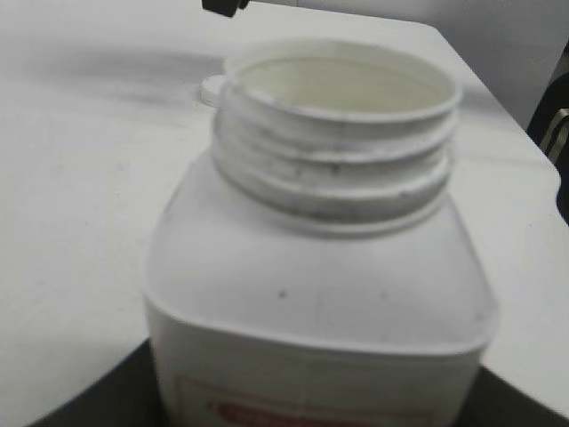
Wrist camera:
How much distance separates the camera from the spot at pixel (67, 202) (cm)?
22.1
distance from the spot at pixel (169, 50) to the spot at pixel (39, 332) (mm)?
318
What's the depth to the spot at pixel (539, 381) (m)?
0.168
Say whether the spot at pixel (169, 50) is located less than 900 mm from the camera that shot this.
yep
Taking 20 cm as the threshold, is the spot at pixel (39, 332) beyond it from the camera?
nope
